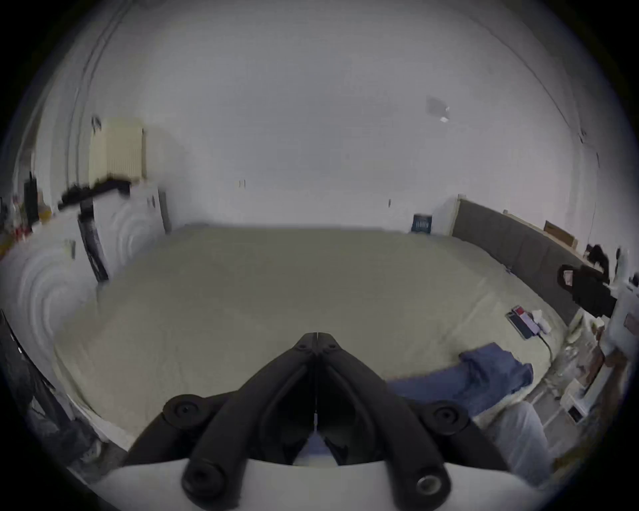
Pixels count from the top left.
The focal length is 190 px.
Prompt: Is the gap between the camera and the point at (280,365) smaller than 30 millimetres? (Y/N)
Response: N.

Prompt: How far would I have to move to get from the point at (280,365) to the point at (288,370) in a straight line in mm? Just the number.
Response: 5

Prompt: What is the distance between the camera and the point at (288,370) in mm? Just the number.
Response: 72

